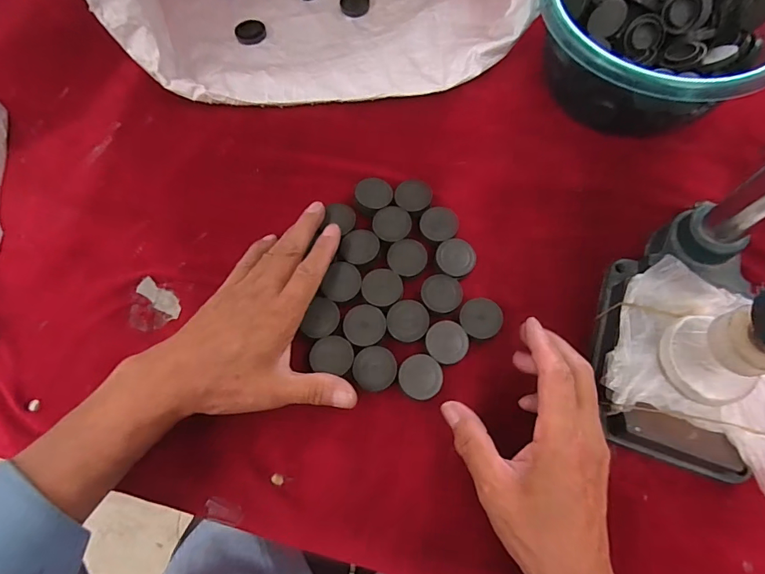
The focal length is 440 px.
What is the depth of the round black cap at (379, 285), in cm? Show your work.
Edge pixels: (360, 289), (403, 289)
Actual span: about 3.5 cm
Apparent span = 403 - 360 = 43 px
Distance = focal length * actual span / apparent span = 440 * 3.5 / 43 = 35.8 cm
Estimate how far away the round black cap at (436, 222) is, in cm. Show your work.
Edge pixels: (418, 224), (458, 224)
Actual span: about 3.5 cm
Apparent span = 458 - 418 = 40 px
Distance = focal length * actual span / apparent span = 440 * 3.5 / 40 = 38.5 cm
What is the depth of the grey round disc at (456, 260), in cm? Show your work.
Edge pixels: (435, 257), (476, 257)
Actual span: about 3.4 cm
Apparent span = 476 - 435 = 41 px
Distance = focal length * actual span / apparent span = 440 * 3.4 / 41 = 36.5 cm
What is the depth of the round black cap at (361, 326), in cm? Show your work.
Edge pixels: (342, 326), (386, 326)
Actual span: about 3.4 cm
Apparent span = 386 - 342 = 44 px
Distance = focal length * actual span / apparent span = 440 * 3.4 / 44 = 34.0 cm
